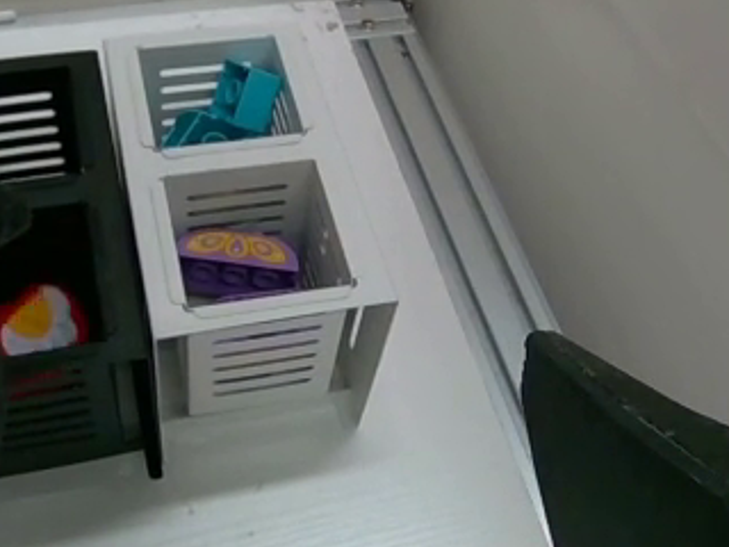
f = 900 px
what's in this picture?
White and black slatted baskets on a white surface, with a few colourful toy items inside them.
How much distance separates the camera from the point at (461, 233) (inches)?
24.1 inches
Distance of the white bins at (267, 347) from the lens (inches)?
16.5 inches
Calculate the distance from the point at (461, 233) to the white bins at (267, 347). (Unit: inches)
9.1 inches
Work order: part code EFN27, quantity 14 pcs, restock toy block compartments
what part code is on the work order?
EFN27
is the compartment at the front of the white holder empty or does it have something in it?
It has something in it.
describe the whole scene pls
A white holder and a black holder, each with slatted compartments, sit side by side on a white surface. The white one has teal blocks in the back compartment and purple ones in the front, and a red, white and yellow item is in the black one. A metal rail runs along the right beside a plain pale wall, and a dark gripper finger pokes in at the lower right.
